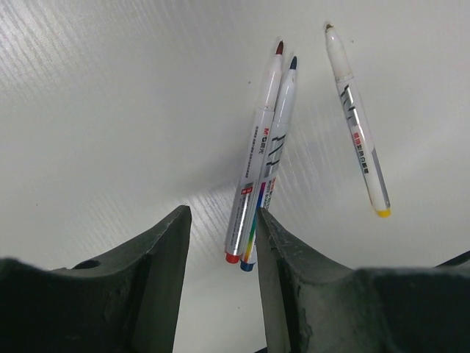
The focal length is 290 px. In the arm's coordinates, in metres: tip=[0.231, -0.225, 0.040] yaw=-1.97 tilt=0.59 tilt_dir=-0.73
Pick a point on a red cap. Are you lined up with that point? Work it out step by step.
Red cap: at (232, 259)
Going straight down, the gripper lands at: (226, 193)
Gap right in the picture ≈ 0.003 m
Gap up in the picture ≈ -0.045 m
Picture right, in the arm's axes = (cos(yaw), sin(yaw)) = (cos(-1.97), sin(-1.97)) = (-0.389, -0.921)
Picture up, in the arm's axes = (-sin(yaw), cos(yaw)) = (0.921, -0.389)
Move = gap right × picture right + gap up × picture up = 0.003 × (-0.389, -0.921) + (-0.045) × (0.921, -0.389) = (-0.043, 0.015) m
New position = tip + move = (0.231, -0.225) + (-0.043, 0.015) = (0.188, -0.210) m
Length of the move = √((-0.043)² + 0.015²) = 0.046 m
Lined up (within 0.02 m)? 0.046 ≥ 0.02, so no
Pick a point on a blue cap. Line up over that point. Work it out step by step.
Blue cap: at (247, 268)
Going straight down, the gripper lands at: (226, 193)
Gap right in the picture ≈ 0.012 m
Gap up in the picture ≈ -0.055 m
Picture right, in the arm's axes = (cos(yaw), sin(yaw)) = (cos(-1.97), sin(-1.97)) = (-0.389, -0.921)
Picture up, in the arm's axes = (-sin(yaw), cos(yaw)) = (0.921, -0.389)
Move = gap right × picture right + gap up × picture up = 0.012 × (-0.389, -0.921) + (-0.055) × (0.921, -0.389) = (-0.055, 0.010) m
New position = tip + move = (0.231, -0.225) + (-0.055, 0.010) = (0.176, -0.215) m
Length of the move = √((-0.055)² + 0.010²) = 0.056 m
Already lined up (within 0.02 m)? 0.056 ≥ 0.02, so no
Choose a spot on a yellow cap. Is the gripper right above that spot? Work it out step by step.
Yellow cap: at (382, 213)
Going straight down, the gripper lands at: (226, 193)
Gap right in the picture ≈ 0.109 m
Gap up in the picture ≈ -0.022 m
Picture right, in the arm's axes = (cos(yaw), sin(yaw)) = (cos(-1.97), sin(-1.97)) = (-0.389, -0.921)
Picture up, in the arm's axes = (-sin(yaw), cos(yaw)) = (0.921, -0.389)
Move = gap right × picture right + gap up × picture up = 0.109 × (-0.389, -0.921) + (-0.022) × (0.921, -0.389) = (-0.063, -0.092) m
New position = tip + move = (0.231, -0.225) + (-0.063, -0.092) = (0.168, -0.317) m
Length of the move = √((-0.063)² + (-0.092)²) = 0.112 m
Lined up (within 0.02 m)? 0.112 ≥ 0.02, so no
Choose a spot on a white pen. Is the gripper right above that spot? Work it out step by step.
White pen: at (349, 97)
Going straight down, the gripper lands at: (226, 193)
Gap right in the picture ≈ 0.073 m
Gap up in the picture ≈ 0.057 m
Picture right, in the arm's axes = (cos(yaw), sin(yaw)) = (cos(-1.97), sin(-1.97)) = (-0.389, -0.921)
Picture up, in the arm's axes = (-sin(yaw), cos(yaw)) = (0.921, -0.389)
Move = gap right × picture right + gap up × picture up = 0.073 × (-0.389, -0.921) + 0.057 × (0.921, -0.389) = (0.024, -0.089) m
New position = tip + move = (0.231, -0.225) + (0.024, -0.089) = (0.255, -0.314) m
Length of the move = √(0.024² + (-0.089)²) = 0.092 m
Lined up (within 0.02 m)? 0.092 ≥ 0.02, so no
